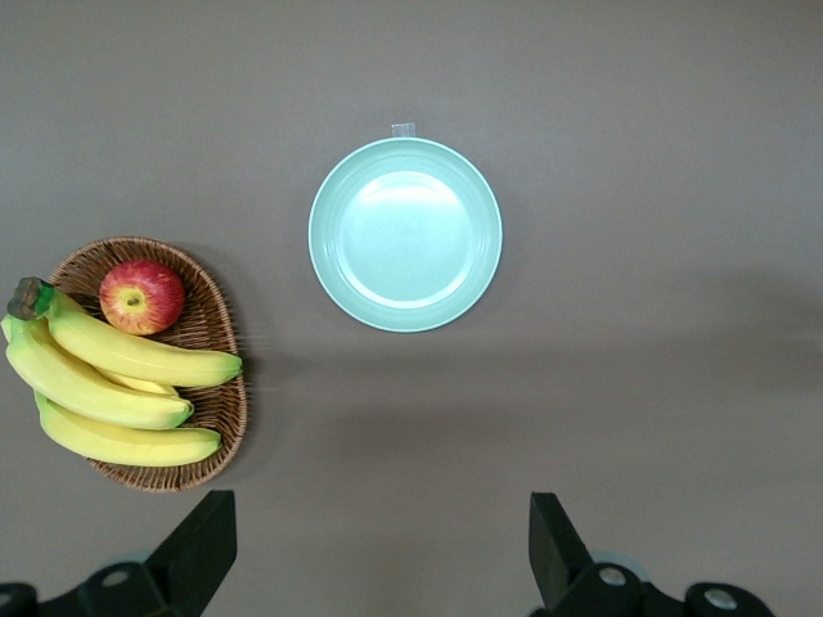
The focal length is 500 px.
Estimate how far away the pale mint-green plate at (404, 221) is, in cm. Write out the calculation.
Physical size ~ 19.7 cm
Edge pixels: (405, 138), (405, 332)
Size in the image = 332 - 138 = 194 px
Distance = focal length * physical size / size in the image = 500 * 19.7 / 194 = 50.8 cm
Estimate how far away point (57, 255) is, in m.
0.54
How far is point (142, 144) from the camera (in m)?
0.52
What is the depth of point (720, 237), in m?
0.53
